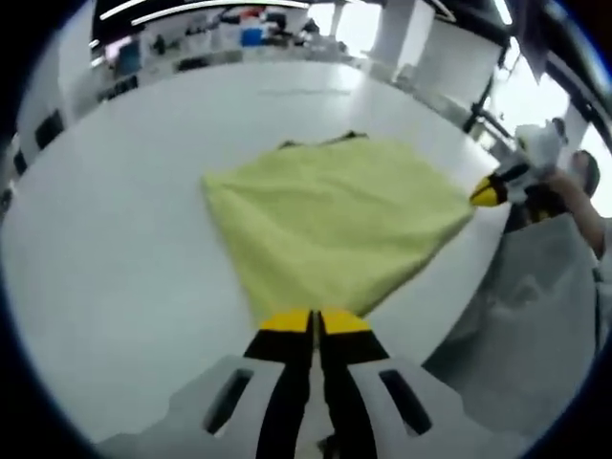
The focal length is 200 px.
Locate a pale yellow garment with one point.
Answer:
(330, 225)

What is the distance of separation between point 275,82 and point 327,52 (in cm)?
214.5

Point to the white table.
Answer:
(124,250)

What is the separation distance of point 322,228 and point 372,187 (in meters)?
0.098

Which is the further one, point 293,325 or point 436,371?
point 436,371

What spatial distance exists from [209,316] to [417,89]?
15.121ft

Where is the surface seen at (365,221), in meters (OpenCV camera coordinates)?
(0.056, -0.004, 0.215)

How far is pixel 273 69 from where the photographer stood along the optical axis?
632mm

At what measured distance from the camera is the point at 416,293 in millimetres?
172

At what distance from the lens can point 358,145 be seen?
302mm

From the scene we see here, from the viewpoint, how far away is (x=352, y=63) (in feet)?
6.616

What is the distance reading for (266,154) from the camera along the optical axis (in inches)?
9.76

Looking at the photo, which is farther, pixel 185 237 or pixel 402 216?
pixel 402 216

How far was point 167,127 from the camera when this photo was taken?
0.934 ft

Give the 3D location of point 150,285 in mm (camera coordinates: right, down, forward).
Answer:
(-145, 54, 132)

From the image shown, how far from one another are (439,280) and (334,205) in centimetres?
14.4

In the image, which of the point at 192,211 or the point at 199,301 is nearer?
the point at 199,301

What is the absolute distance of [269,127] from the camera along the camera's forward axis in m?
0.309

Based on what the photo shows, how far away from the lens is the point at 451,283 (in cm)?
18.3
